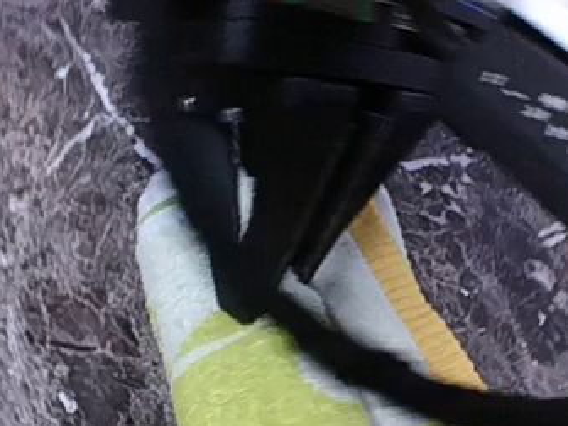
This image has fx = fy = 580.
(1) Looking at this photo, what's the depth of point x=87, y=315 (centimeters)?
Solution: 19.2 centimeters
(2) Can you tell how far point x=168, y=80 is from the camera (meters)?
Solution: 0.128 meters
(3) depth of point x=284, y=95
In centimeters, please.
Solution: 12.4 centimeters
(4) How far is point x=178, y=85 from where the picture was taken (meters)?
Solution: 0.128 meters
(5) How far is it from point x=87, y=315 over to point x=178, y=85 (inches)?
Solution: 4.0 inches
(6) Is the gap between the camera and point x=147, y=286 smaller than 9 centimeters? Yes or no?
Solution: No
